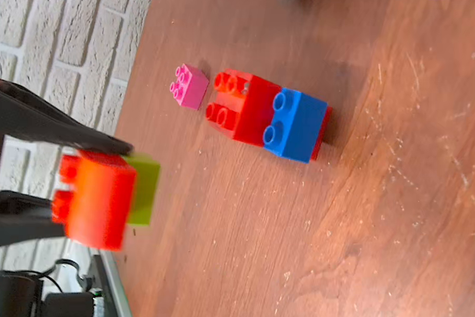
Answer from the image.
To push the lime green brick near (148, 167) off the nearer of the photo's left and right edges, which side of it do I poke, left or right? Right.
Trimming a strip off just one side edge, which side, left or right, would you crop to cut out the blue studded plastic brick near (294, 131) but keep the lime green brick near (148, 167)? Right.
If the arm carries something sideways from the blue studded plastic brick near (294, 131) to the pink brick near (189, 85), which direction does it move across the picture, left or right? Left.
If a lamp at the camera lit two equally pale objects, which would get less light, the lime green brick near (148, 167) or the pink brick near (189, 85)? The pink brick.
